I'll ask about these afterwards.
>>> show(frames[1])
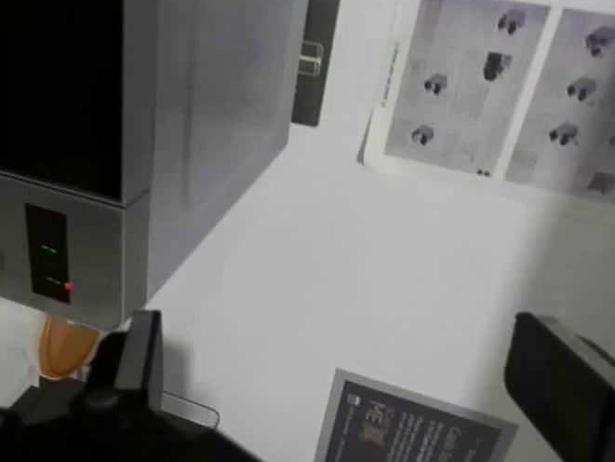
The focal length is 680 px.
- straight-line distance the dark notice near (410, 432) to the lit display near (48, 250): 0.721 m
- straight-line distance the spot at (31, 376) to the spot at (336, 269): 0.388 m
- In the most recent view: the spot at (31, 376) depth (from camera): 0.769 m
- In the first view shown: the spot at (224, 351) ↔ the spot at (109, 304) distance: 0.633 m
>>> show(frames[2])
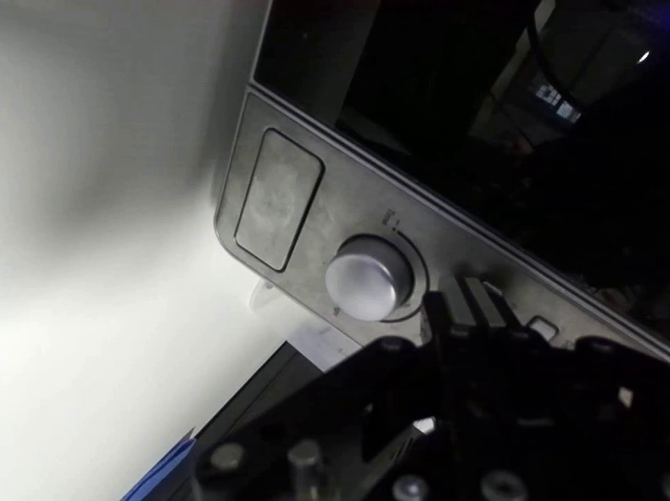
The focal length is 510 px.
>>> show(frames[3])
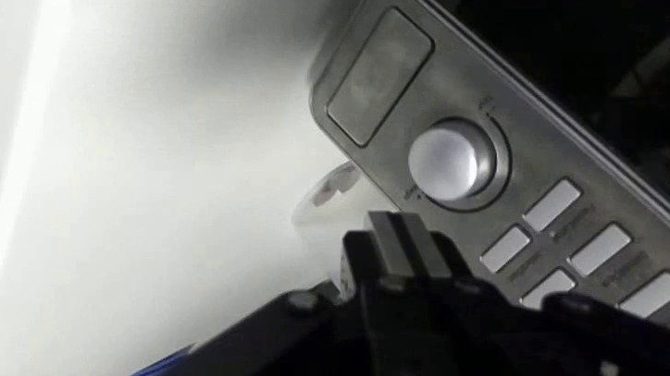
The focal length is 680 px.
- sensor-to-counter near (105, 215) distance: 0.313 m
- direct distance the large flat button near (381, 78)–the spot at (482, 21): 0.050 m
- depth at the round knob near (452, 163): 0.268 m
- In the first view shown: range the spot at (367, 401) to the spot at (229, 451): 0.862 m
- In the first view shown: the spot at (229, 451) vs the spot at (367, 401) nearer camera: the spot at (229, 451)
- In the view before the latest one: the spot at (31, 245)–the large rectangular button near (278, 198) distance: 0.086 m
